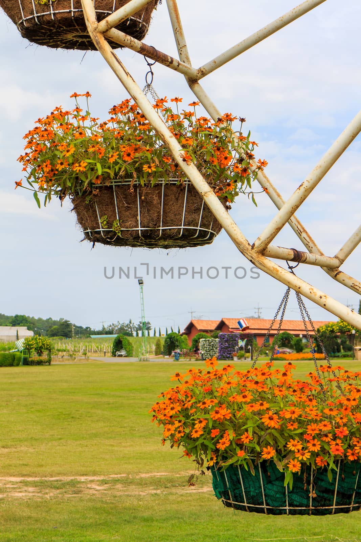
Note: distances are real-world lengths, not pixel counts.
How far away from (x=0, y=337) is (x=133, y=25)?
2092 inches

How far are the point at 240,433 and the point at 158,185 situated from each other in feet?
2.98

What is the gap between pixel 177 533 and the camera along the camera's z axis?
201 inches

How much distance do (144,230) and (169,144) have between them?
0.39 meters

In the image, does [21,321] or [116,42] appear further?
[21,321]

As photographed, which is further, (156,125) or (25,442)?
(25,442)

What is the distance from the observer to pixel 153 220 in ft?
6.68

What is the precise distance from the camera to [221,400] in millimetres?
2016

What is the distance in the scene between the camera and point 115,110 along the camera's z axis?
7.17ft

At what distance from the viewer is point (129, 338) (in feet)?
160

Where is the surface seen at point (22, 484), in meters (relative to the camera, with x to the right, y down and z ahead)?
(-1.92, 2.59, 6.87)

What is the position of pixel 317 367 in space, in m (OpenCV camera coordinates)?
(0.54, 0.38, 2.22)

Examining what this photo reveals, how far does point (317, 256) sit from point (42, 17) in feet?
4.49

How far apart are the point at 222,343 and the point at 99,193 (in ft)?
102

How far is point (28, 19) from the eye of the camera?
7.18ft

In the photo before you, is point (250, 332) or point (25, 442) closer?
point (25, 442)

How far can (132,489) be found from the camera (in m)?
6.64

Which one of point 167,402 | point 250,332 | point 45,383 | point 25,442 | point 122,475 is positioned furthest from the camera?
point 250,332

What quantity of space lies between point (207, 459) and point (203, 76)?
144 centimetres

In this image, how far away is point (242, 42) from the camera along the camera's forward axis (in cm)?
220

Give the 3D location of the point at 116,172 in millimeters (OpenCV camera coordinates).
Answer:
(-230, -351, 2018)

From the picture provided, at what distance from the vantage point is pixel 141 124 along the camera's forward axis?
2.10m

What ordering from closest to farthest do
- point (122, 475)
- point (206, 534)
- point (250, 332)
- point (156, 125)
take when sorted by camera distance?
point (156, 125) < point (206, 534) < point (122, 475) < point (250, 332)
